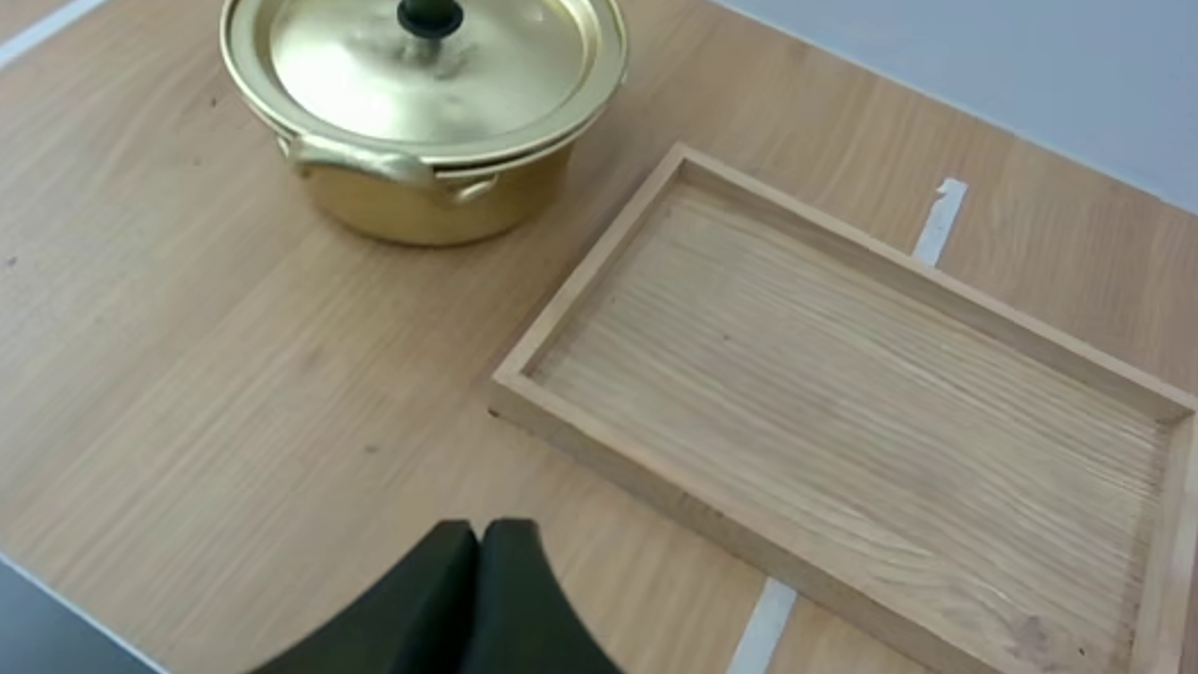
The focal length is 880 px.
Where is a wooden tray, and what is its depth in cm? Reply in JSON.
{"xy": [929, 459], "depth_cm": 36.0}
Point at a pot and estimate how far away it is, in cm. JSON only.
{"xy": [429, 55], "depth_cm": 36.5}
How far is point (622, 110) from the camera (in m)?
0.472
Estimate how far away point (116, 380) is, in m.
0.348
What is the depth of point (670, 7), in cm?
52.9
